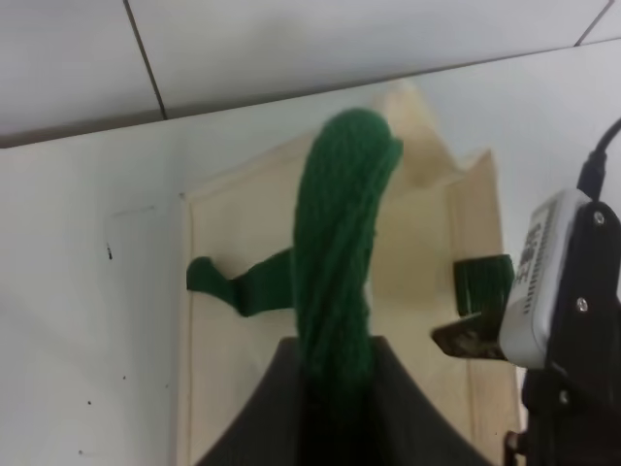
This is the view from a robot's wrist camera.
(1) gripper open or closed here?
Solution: Can't tell from this view, since the green piece up close is blurred and the jaw gap isn't clear.
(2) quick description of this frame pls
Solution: A blurry dark green piece hangs close to the camera over an open beige container on a pale surface, with black and white hardware at the right.
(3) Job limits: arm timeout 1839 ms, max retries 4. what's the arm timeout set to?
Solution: The arm timeout is 1839 ms.
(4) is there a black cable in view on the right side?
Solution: Yes, at the upper right.
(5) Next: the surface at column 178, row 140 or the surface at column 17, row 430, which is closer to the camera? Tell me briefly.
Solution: The surface at column 17, row 430 is nearer the lens.
